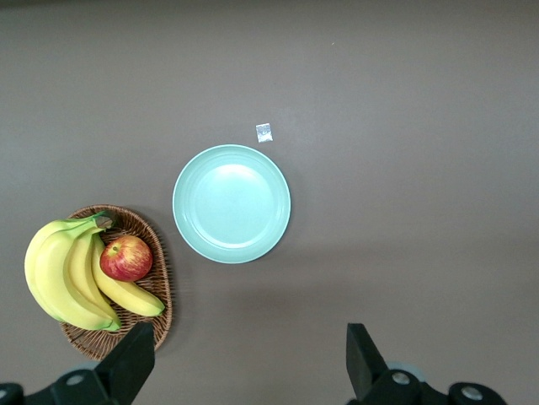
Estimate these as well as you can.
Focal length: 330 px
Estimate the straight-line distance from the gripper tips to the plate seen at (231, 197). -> 40.7cm
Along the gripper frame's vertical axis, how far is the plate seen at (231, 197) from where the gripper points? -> 4.2cm up
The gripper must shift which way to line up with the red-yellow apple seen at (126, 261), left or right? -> left
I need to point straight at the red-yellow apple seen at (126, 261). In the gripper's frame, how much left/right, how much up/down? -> 22.0cm left / 5.5cm down
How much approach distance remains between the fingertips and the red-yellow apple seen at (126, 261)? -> 34.5cm
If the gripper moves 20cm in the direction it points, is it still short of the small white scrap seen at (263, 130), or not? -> yes
